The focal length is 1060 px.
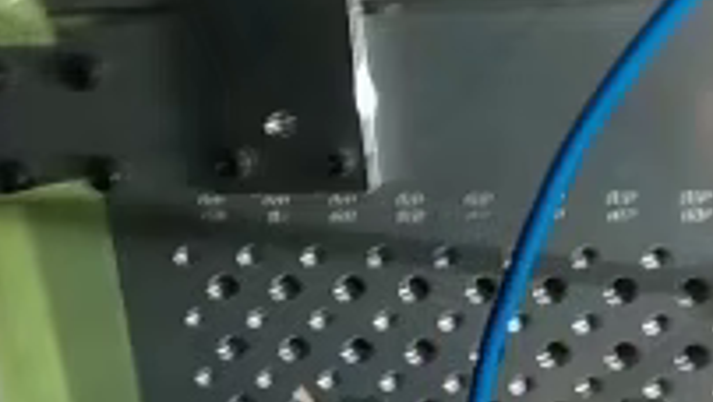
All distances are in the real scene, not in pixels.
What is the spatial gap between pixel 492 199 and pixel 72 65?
0.411ft

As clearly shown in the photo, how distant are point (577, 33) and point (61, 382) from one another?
198 mm

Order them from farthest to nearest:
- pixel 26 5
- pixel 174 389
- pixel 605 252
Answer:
pixel 174 389 → pixel 26 5 → pixel 605 252

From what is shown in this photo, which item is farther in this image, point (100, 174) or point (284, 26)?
point (100, 174)

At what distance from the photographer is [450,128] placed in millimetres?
294

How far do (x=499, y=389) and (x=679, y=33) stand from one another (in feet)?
0.374

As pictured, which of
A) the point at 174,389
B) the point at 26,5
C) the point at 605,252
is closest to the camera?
the point at 605,252

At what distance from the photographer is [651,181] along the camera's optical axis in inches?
11.09

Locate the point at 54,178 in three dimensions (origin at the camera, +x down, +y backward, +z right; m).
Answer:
(-0.006, -0.332, -0.088)

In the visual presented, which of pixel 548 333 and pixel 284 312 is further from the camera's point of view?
pixel 284 312

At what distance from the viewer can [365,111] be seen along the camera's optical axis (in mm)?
296

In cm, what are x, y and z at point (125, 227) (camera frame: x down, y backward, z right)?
(0.9, -33.1, -6.9)

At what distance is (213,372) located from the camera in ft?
1.103

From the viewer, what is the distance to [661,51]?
10.74 inches

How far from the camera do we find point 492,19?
28.4cm

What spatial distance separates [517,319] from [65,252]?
0.140 meters

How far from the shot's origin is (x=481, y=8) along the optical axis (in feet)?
0.932

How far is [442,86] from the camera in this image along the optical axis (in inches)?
11.49

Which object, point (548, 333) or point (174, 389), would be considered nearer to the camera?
point (548, 333)

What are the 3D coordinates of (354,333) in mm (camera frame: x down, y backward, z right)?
(40, -319, -1)

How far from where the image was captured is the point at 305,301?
321 mm

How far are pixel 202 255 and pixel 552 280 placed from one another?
0.105 m

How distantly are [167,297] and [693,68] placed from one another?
17.0cm
